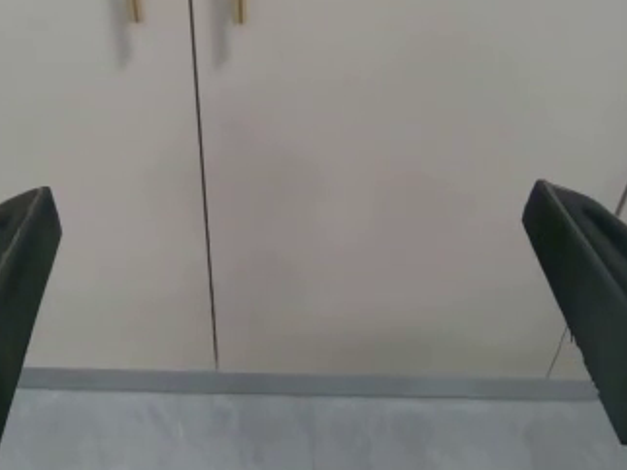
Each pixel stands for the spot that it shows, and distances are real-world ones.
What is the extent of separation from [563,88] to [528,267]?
0.197 meters

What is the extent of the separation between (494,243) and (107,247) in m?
0.377

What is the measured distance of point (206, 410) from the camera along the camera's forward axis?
799mm

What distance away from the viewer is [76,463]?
733 mm

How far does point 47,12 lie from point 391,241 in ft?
1.200

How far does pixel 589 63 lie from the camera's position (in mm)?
516

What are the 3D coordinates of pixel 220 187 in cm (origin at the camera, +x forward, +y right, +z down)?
(56.8, -8.6, -4.4)

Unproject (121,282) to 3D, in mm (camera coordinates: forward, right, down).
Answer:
(634, -199, 48)

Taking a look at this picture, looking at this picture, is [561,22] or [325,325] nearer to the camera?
[561,22]

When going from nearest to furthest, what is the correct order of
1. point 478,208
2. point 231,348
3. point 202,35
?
point 202,35, point 478,208, point 231,348

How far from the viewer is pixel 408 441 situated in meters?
0.792

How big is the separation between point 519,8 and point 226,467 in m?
0.580

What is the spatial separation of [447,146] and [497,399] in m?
0.419

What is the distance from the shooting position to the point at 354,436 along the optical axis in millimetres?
792

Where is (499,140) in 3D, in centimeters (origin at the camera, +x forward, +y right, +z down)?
(55.6, 15.8, -8.1)

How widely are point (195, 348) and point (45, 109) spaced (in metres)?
0.316

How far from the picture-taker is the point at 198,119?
0.527 metres

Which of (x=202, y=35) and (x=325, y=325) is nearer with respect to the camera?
(x=202, y=35)

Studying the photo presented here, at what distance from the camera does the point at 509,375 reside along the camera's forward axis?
29.85 inches

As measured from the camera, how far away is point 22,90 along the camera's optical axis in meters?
0.496

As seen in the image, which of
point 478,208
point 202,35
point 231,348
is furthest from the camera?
point 231,348

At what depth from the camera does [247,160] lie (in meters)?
0.553

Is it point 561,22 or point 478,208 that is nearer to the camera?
point 561,22
